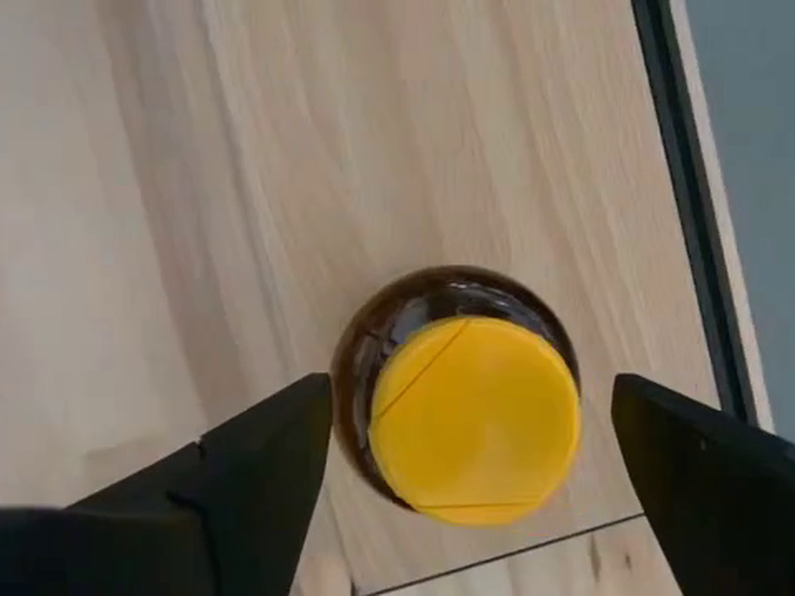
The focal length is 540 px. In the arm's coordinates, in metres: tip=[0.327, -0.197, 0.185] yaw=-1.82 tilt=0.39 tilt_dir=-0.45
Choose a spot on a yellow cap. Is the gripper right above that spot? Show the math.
Yellow cap: pixel (474, 427)
Going straight down, the gripper lands at: (469, 384)
Gap right in the picture: about 0.001 m
Gap up in the picture: about -0.009 m
Picture right, in the arm's axes = (cos(yaw), sin(yaw)) = (cos(-1.82), sin(-1.82)) = (-0.247, -0.969)
Picture up, in the arm's axes = (-sin(yaw), cos(yaw)) = (0.969, -0.247)
Move = gap right * picture right + gap up * picture up = 0.001 * (-0.247, -0.969) + (-0.009) * (0.969, -0.247) = (-0.009, 0.001) m
Target = tip + move = (0.327, -0.197) + (-0.009, 0.001) = (0.318, -0.196) m
Distance to move = sqrt((-0.009)^2 + 0.001^2) = 0.009 m
Lined up (within 0.02 m)? 0.009 < 0.02, so yes
